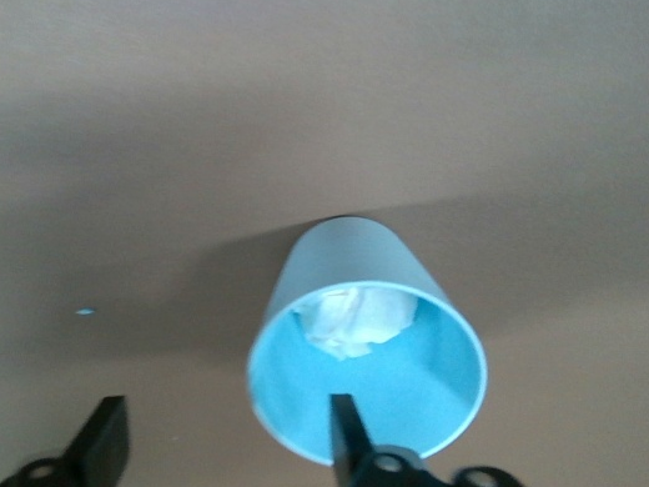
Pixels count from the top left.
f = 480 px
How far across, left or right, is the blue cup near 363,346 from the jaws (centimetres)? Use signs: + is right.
+5.7
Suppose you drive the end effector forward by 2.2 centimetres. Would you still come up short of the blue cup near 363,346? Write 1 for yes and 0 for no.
1
